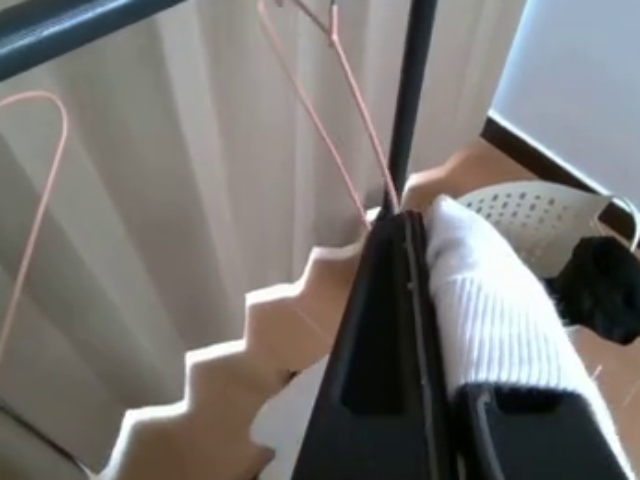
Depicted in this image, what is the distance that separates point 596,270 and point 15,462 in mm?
1157

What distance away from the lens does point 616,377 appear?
55.18 inches

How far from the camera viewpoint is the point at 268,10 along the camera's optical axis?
87.1cm

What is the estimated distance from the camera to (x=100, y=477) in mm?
1282

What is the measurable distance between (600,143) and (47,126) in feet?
4.369

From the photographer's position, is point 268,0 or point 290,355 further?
point 290,355

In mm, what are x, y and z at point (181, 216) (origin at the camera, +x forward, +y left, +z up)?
(1037, 229, 38)

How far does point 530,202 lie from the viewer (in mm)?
1427

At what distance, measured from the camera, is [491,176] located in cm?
177.1

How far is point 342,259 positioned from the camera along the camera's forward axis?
159.7 cm

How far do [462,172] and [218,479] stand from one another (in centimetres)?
108.0

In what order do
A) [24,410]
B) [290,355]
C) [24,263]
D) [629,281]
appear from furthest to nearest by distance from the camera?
[290,355] → [629,281] → [24,410] → [24,263]

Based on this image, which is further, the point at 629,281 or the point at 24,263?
the point at 629,281

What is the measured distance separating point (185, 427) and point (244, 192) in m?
0.558

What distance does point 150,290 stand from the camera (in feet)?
3.731

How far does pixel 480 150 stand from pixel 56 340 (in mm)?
1307

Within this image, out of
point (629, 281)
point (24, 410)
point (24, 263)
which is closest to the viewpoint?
point (24, 263)

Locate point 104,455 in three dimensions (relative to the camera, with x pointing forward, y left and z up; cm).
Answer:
(129.2, 44.9, -45.2)

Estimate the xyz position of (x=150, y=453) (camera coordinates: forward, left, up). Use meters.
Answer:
(1.306, 0.359, -0.456)

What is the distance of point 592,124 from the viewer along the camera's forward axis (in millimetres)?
1522

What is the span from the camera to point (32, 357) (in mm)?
981

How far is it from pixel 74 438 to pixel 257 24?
2.724ft

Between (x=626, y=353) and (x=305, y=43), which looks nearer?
(x=305, y=43)
